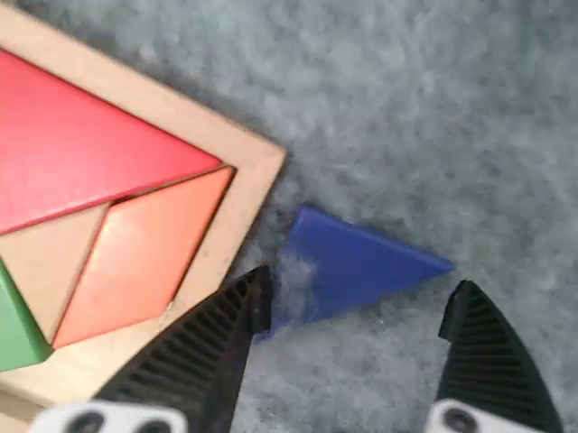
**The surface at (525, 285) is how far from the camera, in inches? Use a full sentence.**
Measured from the camera, the surface at (525, 285) is 5.2 inches away.

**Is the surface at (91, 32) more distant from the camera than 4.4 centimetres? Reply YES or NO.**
YES

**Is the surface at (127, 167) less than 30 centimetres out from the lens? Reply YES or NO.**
YES

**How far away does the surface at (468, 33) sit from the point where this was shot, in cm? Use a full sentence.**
The camera sees the surface at (468, 33) at a depth of 11.3 centimetres.

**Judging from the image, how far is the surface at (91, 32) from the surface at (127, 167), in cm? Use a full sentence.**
The vector from the surface at (91, 32) to the surface at (127, 167) has a length of 3.7 centimetres.

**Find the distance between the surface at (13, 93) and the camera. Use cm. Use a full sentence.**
The surface at (13, 93) appears at a camera distance of 10.1 centimetres.

